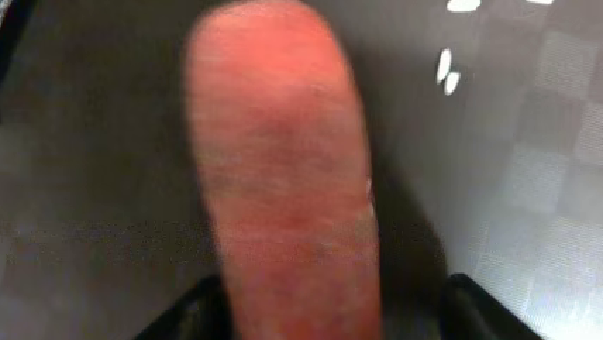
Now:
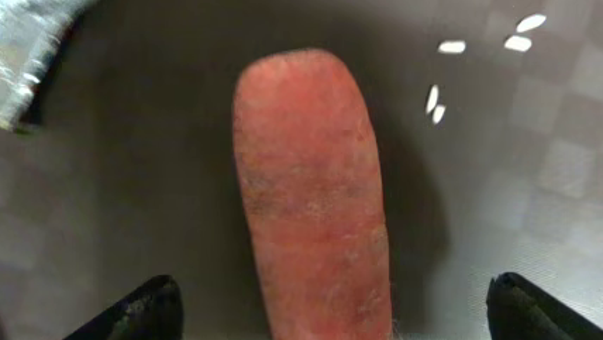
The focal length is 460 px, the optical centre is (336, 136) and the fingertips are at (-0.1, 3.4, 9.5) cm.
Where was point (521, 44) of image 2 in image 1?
out of view
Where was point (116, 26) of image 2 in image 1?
[70, 1]
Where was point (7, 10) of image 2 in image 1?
out of view
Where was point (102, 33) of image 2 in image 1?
[57, 13]
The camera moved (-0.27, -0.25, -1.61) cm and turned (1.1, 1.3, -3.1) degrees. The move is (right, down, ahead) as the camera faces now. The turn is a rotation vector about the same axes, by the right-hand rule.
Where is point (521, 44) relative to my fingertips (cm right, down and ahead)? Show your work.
Same point in image 1: out of view, so can't triangulate
Estimated depth: about 11.5 cm
Right of the camera = (x - centre x) * depth / focal length = (521 - 336) * 11.5 / 460 = 4.6 cm
Down from the camera = (y - centre y) * depth / focal length = (44 - 136) * 11.5 / 460 = -2.3 cm
From the fingertips = (right, down, depth) - fingertips = (4.6, -2.3, 11.5) - (-0.1, 3.4, 9.5) = (4.7, -5.7, 2.0) cm
Between the fingers? no
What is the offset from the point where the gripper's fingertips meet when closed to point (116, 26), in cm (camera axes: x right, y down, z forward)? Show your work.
Same point in image 1: (70, 1)
Lens distortion: small
With the camera's turn undone = (70, 1) rotated by (-1.1, -1.3, 3.1) degrees = (65, -6)
Disparity in x = 65 - 116 = -51 px
Pixels from centre = 65 - 336 = -271 px
Depth = (focal length * move right - pixels from centre * move ahead) / disparity = (460 * (-0.27) - (-271) * (-1.61)) / (-51) = (-124.2 - 436.31) / (-51) = -560.51 / (-51) = 11.0 cm
Right of the camera = (x - centre x) * depth / focal length = (116 - 336) * 11.0 / 460 = -5.3 cm
Down from the camera = (y - centre y) * depth / focal length = (26 - 136) * 11.0 / 460 = -2.6 cm
From the fingertips = (right, down, depth) - fingertips = (-5.3, -2.6, 11.0) - (-0.1, 3.4, 9.5) = (-5.2, -6.0, 1.5) cm
Between the fingers? no
